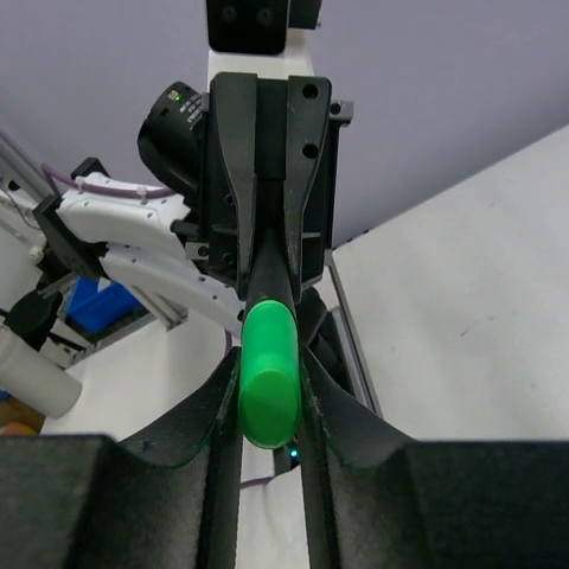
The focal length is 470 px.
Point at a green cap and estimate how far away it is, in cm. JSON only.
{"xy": [269, 372], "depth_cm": 11.1}
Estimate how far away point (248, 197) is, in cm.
19.6
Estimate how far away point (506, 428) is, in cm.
42.2
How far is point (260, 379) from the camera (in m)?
0.111
